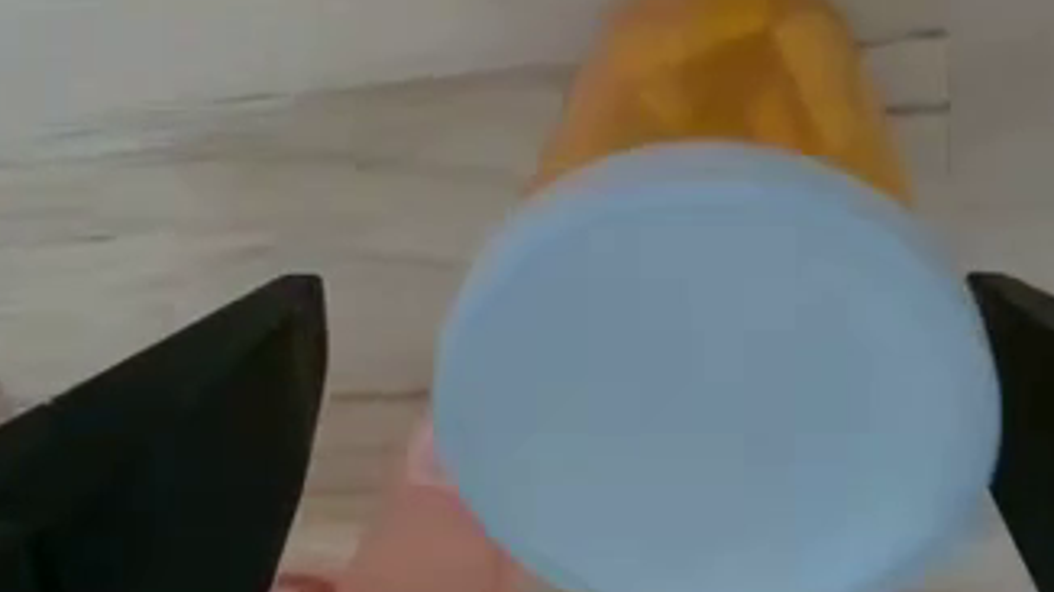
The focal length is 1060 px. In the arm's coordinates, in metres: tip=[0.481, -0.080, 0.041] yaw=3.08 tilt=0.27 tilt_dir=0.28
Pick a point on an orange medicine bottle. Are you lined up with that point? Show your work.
Orange medicine bottle: at (725, 69)
Where the gripper would land: (650, 320)
Gap right in the picture ≈ 0.005 m
Gap up in the picture ≈ 0.020 m
Picture right, in the arm's axes = (cos(yaw), sin(yaw)) = (cos(3.08), sin(3.08)) = (-0.998, 0.062)
Picture up, in the arm's axes = (-sin(yaw), cos(yaw)) = (-0.062, -0.998)
Move = gap right × picture right + gap up × picture up = 0.005 × (-0.998, 0.062) + 0.020 × (-0.062, -0.998) = (-0.006, -0.020) m
New position = tip + move = (0.481, -0.080) + (-0.006, -0.020) = (0.475, -0.100) m
Length of the move = √((-0.006)² + (-0.020)²) = 0.021 m
Lined up (within 0.02 m)? 0.021 ≥ 0.02, so no
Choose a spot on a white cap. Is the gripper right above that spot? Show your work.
White cap: at (716, 376)
Where the gripper would land: (650, 320)
Gap right in the picture ≈ 0.009 m
Gap up in the picture ≈ 0.016 m (measured parallel to the ground, though from here the point appears below the landing spot)
Picture right, in the arm's axes = (cos(yaw), sin(yaw)) = (cos(3.08), sin(3.08)) = (-0.998, 0.062)
Picture up, in the arm's axes = (-sin(yaw), cos(yaw)) = (-0.062, -0.998)
Move = gap right × picture right + gap up × picture up = 0.009 × (-0.998, 0.062) + 0.016 × (-0.062, -0.998) = (-0.010, -0.015) m
New position = tip + move = (0.481, -0.080) + (-0.010, -0.015) = (0.471, -0.095) m
Length of the move = √((-0.010)² + (-0.015)²) = 0.018 m
Lined up (within 0.02 m)? 0.018 < 0.02, so yes
